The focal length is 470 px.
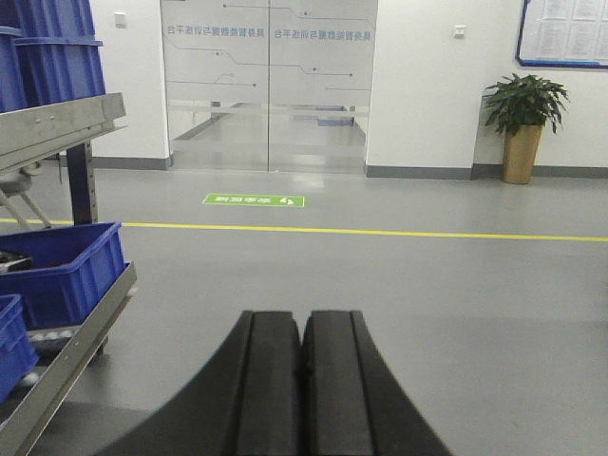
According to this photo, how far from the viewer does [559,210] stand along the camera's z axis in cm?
337.3

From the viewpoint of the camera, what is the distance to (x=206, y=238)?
8.801ft

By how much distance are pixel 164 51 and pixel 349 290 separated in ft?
9.583

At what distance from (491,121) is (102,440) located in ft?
12.653

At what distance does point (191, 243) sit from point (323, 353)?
2587 millimetres

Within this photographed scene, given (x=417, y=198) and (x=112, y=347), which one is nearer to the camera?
(x=112, y=347)

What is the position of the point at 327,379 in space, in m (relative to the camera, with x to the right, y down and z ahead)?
(0.006, 0.035, 0.094)

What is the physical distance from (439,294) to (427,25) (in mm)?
2627

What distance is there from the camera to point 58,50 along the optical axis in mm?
1060

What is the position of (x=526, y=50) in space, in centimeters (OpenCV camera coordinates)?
(202.2, -136.3, 410.5)

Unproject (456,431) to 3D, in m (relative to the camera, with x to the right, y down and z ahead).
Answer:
(0.462, 0.645, 1.345)

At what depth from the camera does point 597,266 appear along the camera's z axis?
2462 millimetres

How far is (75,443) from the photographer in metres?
1.269

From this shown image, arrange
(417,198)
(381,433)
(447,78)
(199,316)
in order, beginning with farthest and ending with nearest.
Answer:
(447,78)
(417,198)
(199,316)
(381,433)

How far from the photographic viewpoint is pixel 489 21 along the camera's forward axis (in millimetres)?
3859

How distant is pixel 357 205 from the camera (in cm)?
338.4

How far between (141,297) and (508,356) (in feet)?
4.846

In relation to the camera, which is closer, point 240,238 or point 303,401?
point 303,401

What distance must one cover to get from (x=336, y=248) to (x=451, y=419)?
1300 mm

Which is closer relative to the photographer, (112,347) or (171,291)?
(112,347)

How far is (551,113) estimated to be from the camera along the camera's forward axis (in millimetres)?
3995

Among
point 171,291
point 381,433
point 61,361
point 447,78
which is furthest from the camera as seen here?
point 447,78

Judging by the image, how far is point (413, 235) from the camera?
2835 millimetres
